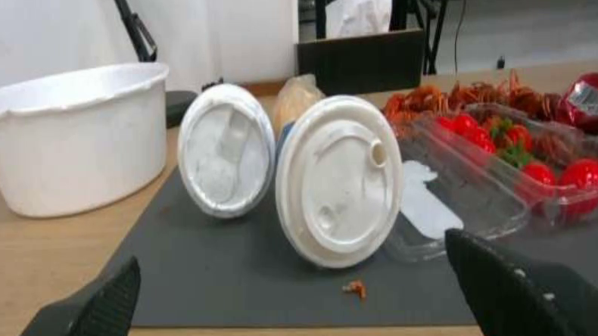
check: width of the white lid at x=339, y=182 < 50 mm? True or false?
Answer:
false
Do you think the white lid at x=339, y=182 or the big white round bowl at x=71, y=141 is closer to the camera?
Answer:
the white lid
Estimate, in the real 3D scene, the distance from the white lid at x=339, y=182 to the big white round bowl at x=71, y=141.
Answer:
10.4 in
